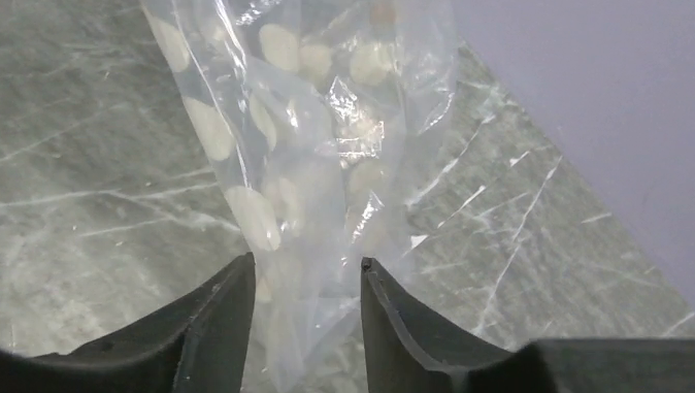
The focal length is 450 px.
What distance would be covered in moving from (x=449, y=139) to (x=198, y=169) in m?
0.28

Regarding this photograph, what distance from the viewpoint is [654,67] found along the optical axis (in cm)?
48.5

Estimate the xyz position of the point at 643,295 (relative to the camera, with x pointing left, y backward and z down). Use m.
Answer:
(-0.339, -0.524, 0.114)

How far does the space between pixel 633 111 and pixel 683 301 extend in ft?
0.79

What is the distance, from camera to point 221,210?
1.096 feet

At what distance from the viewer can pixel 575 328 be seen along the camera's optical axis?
44.9cm

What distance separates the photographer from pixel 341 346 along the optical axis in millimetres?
329

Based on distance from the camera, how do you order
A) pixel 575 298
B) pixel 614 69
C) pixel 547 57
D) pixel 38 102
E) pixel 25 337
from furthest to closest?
pixel 547 57 → pixel 614 69 → pixel 575 298 → pixel 38 102 → pixel 25 337

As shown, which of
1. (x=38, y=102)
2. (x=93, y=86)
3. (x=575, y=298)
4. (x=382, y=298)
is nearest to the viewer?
(x=382, y=298)

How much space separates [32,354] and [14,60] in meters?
0.21

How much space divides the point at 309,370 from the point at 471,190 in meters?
0.26

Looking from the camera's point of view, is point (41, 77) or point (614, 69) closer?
point (41, 77)

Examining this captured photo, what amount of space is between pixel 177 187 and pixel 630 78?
48.3cm

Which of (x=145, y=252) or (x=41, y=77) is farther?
(x=41, y=77)

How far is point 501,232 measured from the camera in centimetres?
46.4

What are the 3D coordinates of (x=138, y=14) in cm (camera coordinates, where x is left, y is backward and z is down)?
(18.3, -38.5, -15.9)

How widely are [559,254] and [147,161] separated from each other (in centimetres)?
41.9

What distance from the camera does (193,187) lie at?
0.33 metres

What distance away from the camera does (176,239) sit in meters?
0.31

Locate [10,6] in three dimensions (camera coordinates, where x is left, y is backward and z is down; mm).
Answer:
(260, -332, -147)

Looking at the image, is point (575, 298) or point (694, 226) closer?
point (575, 298)

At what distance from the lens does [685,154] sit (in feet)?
1.64

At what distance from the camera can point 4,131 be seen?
288 millimetres
